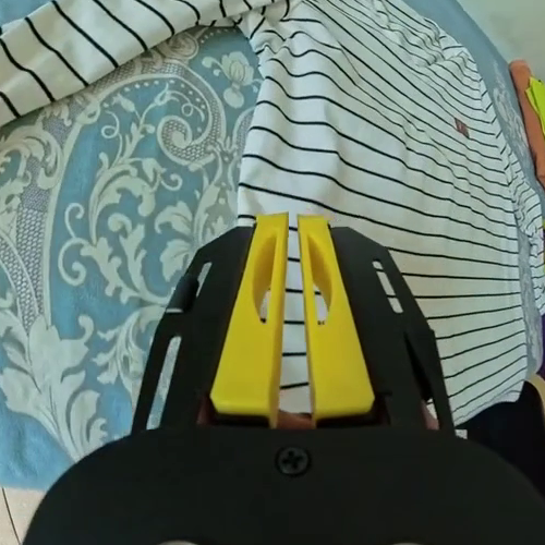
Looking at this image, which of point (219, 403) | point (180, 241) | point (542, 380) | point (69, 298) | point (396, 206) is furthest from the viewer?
point (542, 380)

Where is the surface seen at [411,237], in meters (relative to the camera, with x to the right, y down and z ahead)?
(0.157, -0.038, 0.324)

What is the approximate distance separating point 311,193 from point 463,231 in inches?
11.02

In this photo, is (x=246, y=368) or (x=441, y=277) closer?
(x=246, y=368)

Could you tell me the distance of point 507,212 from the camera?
19.09 inches

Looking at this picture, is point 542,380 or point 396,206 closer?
point 396,206

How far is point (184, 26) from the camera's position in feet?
0.66

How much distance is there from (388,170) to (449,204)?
13.3 cm

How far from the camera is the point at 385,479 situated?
48 mm

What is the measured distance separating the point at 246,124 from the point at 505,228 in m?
0.52

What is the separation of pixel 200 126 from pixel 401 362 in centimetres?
22.6

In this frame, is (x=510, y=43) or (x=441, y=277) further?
(x=510, y=43)

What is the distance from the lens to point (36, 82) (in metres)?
0.15

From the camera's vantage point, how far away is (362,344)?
76 mm

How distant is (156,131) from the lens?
0.21m

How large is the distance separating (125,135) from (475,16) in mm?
1098

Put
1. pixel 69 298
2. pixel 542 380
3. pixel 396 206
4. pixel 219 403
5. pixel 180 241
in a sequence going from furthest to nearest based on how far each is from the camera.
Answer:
1. pixel 542 380
2. pixel 396 206
3. pixel 180 241
4. pixel 69 298
5. pixel 219 403

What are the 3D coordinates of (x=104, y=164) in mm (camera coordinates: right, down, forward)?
(-120, -73, 190)

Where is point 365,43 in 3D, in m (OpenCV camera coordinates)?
(0.123, -0.305, 0.324)

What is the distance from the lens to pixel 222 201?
233mm

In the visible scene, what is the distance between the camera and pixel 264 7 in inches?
9.10

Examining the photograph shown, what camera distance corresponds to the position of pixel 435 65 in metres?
0.41

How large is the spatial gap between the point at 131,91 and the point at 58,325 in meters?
0.18
